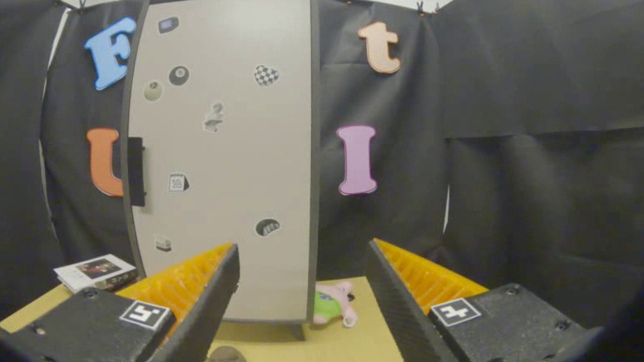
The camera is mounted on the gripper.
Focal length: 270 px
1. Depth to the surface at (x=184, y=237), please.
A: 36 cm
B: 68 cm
A
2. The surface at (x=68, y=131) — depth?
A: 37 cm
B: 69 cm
B
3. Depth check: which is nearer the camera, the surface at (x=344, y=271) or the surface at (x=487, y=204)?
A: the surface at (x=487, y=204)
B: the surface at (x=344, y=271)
A
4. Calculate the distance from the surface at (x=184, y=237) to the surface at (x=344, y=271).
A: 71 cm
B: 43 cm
A
